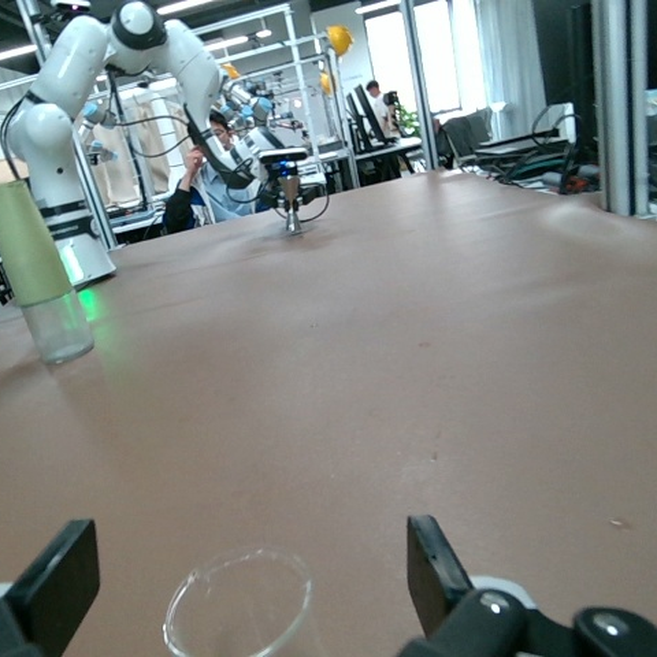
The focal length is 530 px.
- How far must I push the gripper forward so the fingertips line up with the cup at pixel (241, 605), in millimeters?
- It's 78 millimeters.
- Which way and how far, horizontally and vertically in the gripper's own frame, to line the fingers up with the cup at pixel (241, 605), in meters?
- Shift 0.011 meters to the left and 0.081 meters down.
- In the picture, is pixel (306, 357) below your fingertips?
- No.
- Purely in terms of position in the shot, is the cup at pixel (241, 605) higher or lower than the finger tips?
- The cup at pixel (241, 605) is lower in the shot.
